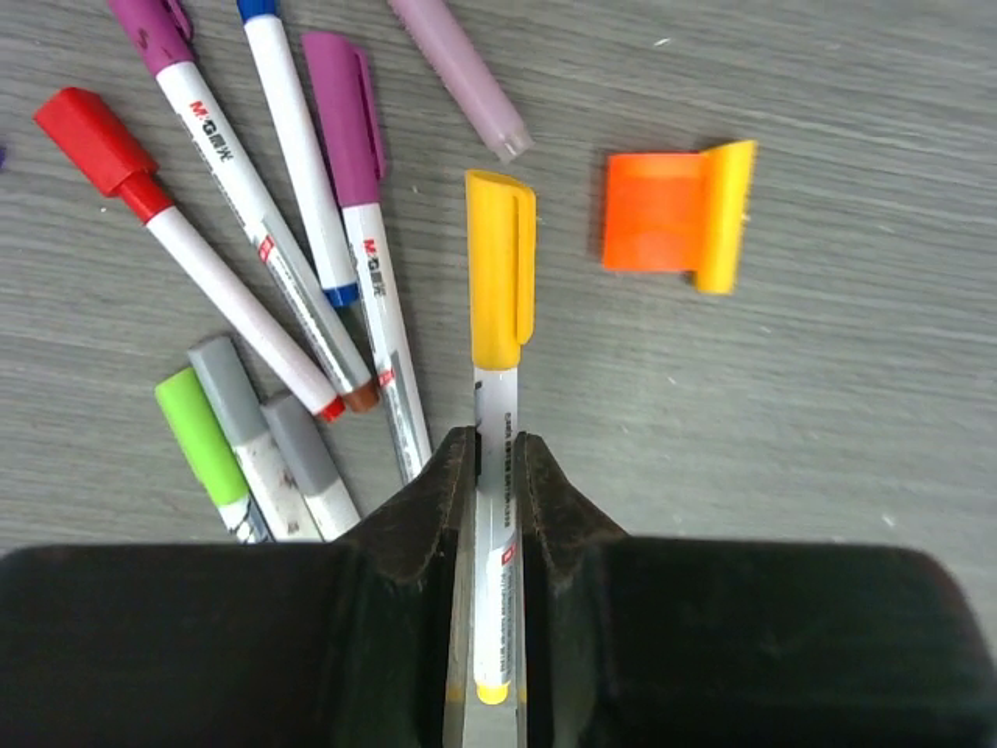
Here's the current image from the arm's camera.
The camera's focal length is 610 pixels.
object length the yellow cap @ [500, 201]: 4 centimetres
